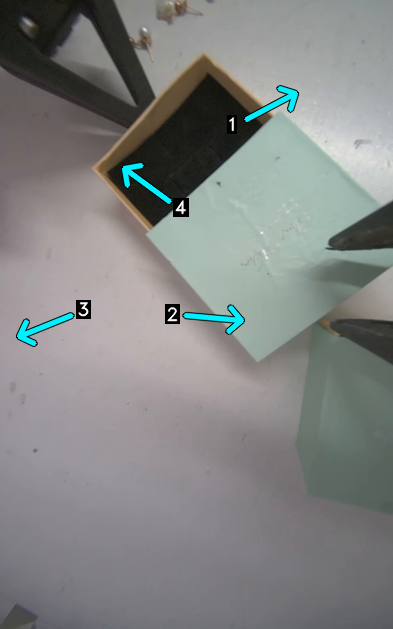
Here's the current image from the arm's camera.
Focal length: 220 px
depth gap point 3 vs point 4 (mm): 43
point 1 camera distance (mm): 137
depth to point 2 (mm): 117
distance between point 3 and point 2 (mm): 178
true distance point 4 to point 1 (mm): 111
